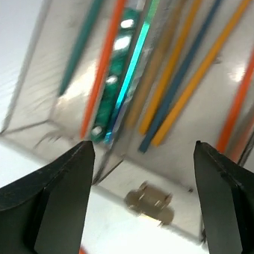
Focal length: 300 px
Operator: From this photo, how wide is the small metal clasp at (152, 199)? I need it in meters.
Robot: 0.023 meters
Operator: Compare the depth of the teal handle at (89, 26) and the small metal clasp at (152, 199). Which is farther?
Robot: The teal handle
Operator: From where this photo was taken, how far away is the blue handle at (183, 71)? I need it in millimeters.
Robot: 233 millimeters
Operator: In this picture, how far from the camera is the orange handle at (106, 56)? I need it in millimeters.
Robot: 241 millimeters
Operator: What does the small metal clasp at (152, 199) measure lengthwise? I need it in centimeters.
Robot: 3.5 centimeters
